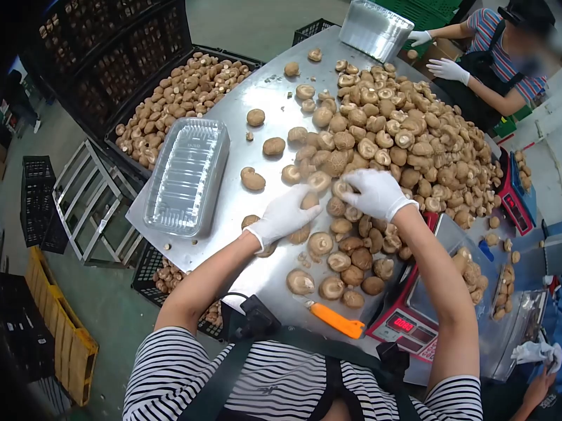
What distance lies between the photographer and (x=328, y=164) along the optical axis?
42.6cm

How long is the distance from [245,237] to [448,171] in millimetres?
494

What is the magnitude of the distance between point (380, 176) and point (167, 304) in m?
0.407

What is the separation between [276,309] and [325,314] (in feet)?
0.320

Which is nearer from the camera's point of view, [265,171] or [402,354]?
[402,354]

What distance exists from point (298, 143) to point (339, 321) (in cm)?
40.7

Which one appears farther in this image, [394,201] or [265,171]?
[265,171]

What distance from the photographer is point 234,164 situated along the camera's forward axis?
0.473 meters

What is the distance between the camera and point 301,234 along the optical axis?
1.359 ft

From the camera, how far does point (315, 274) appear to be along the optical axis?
16.84 inches

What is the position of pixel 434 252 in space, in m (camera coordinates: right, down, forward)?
(0.220, 0.062, 0.251)

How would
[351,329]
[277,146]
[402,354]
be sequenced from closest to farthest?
[402,354] → [351,329] → [277,146]

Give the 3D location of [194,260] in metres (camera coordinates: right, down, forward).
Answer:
(-0.181, 0.103, 0.416)

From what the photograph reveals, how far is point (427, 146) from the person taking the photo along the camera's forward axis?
37.7cm

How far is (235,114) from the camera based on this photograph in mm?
498

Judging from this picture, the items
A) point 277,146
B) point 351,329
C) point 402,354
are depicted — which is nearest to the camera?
point 402,354

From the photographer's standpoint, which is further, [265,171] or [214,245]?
[265,171]

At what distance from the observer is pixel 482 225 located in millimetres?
487

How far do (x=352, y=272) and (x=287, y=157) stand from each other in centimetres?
29.2

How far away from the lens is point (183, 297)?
28.8 cm

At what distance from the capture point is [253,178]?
0.427 meters

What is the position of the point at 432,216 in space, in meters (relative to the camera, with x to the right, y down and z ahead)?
(0.345, 0.014, 0.405)

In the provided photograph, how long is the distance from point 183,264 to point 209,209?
13.4 cm
